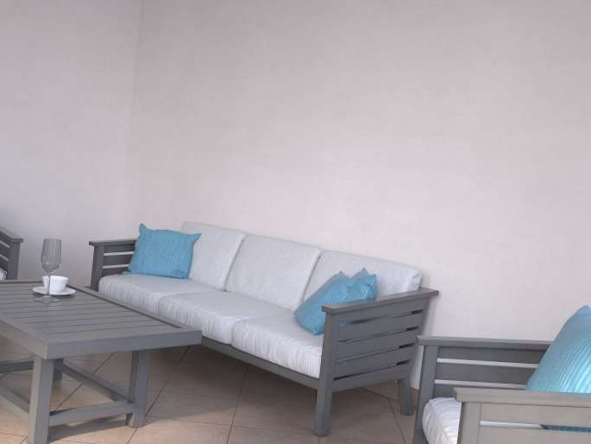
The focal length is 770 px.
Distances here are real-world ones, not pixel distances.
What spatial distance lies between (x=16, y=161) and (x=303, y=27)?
7.73 feet

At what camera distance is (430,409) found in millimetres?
2859

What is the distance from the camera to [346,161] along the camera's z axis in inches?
178

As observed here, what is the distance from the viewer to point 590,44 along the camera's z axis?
349 cm

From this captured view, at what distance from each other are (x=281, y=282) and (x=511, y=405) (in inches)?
91.2

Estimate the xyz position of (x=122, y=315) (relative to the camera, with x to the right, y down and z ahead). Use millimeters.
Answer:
(-769, 417, 3405)

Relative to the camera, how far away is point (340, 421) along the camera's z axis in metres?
3.75

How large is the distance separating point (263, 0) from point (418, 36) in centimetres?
135

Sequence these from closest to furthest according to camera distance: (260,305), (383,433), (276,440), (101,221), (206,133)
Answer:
(276,440) < (383,433) < (260,305) < (206,133) < (101,221)

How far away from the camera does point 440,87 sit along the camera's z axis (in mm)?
4062

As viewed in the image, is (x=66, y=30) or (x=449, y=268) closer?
(x=449, y=268)

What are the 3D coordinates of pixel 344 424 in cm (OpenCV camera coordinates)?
(24, 98, 371)

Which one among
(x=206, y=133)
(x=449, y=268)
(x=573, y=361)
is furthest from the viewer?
(x=206, y=133)

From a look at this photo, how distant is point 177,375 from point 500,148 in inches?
83.0

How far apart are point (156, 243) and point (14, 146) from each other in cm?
142

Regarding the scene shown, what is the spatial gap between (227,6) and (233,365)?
2499mm

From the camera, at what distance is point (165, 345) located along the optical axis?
3.13 m

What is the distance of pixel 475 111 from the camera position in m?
3.90

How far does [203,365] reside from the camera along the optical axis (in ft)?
14.7

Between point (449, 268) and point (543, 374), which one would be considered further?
point (449, 268)

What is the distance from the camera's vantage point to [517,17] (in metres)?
3.75

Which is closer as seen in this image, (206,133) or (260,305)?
(260,305)

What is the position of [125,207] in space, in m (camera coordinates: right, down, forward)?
(-1.38, -0.12, 6.20)
